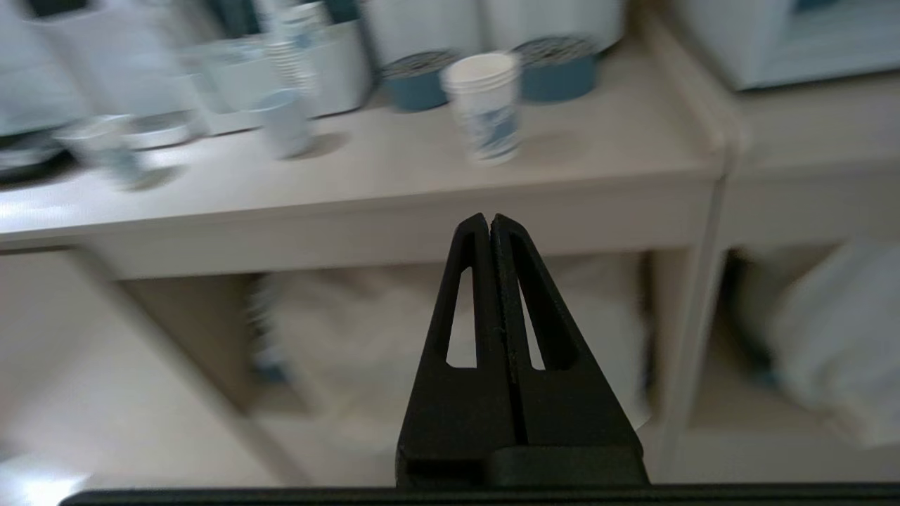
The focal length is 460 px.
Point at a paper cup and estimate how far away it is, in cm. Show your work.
Pixel: (479, 81)
Edges: (480, 54), (480, 164)
Span in the image = 164 - 54 = 110 px
Actual span ≈ 11.3 cm
Distance from the camera = focal length × actual span / span in the image = 460 × 11.3 / 110 = 47.3 cm
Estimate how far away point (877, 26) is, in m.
0.458
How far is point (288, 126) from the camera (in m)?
0.604
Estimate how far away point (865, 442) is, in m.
0.660
